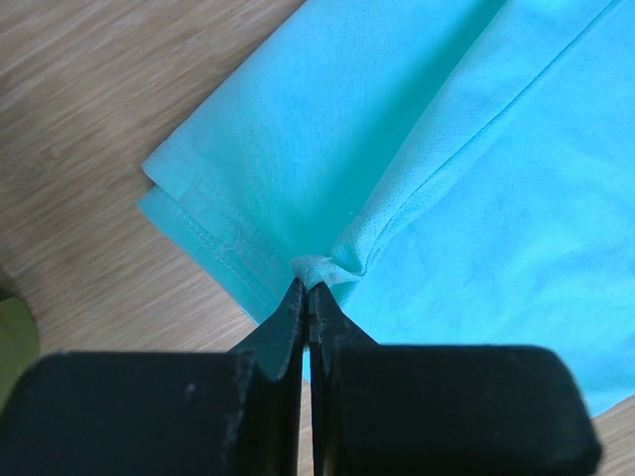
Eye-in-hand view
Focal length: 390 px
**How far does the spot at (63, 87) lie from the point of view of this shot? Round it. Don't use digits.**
seventeen centimetres

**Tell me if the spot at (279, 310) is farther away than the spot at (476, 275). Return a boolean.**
false

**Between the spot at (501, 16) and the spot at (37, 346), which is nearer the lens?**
the spot at (501, 16)

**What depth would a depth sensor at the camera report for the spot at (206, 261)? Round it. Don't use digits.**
twenty centimetres

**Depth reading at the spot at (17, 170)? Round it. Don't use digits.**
eighteen centimetres

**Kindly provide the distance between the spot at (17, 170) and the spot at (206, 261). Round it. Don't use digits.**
ten centimetres

